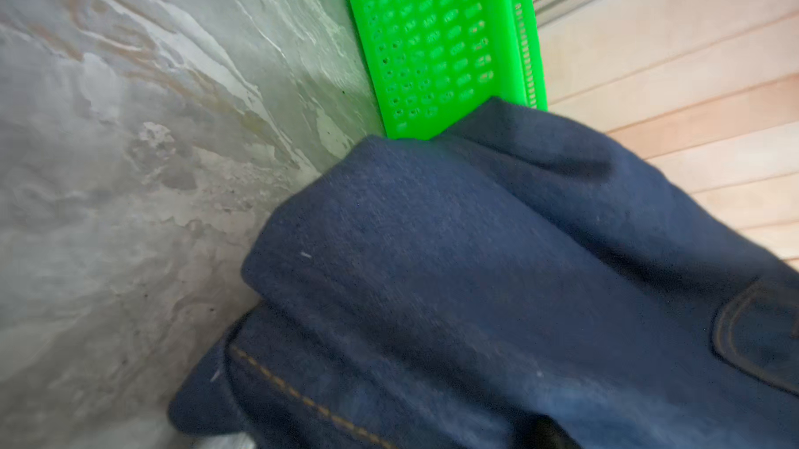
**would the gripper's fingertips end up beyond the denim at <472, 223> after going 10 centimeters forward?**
yep

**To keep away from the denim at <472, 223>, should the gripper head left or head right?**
left

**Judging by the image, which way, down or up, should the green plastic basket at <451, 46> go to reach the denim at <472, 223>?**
down

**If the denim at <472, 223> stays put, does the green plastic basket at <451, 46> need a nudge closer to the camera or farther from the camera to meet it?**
closer

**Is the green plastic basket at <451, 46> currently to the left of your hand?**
nope

